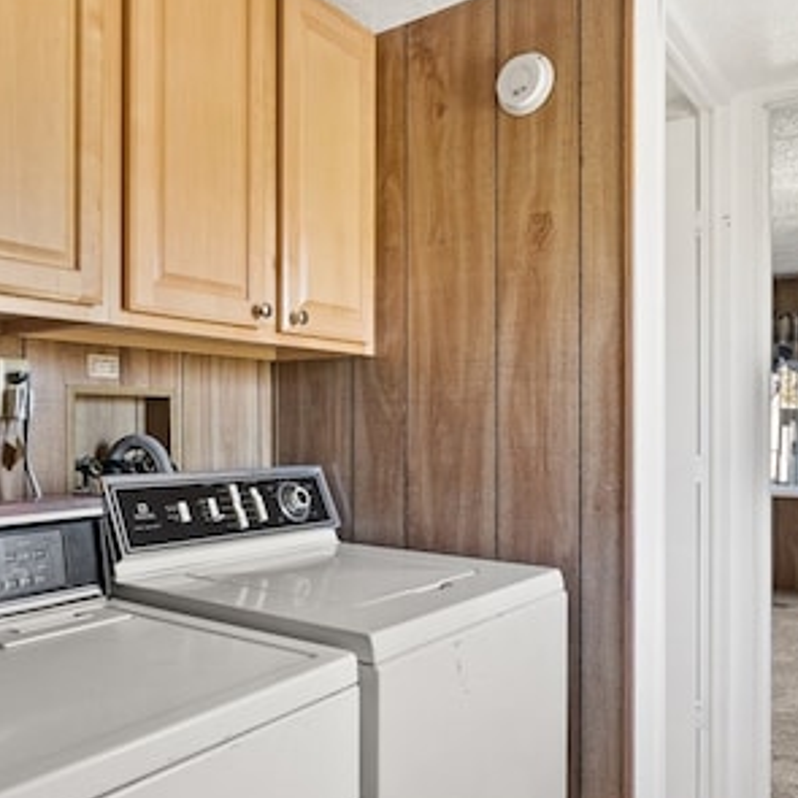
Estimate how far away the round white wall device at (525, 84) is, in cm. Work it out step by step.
Edges: (526, 51), (526, 117)
Actual size ≈ 13.7 cm
Size in pixels = 117 - 51 = 66 px
Focal length ≈ 830 px
Depth = focal length * actual size / size in pixels = 830 * 13.7 / 66 = 172.3 cm
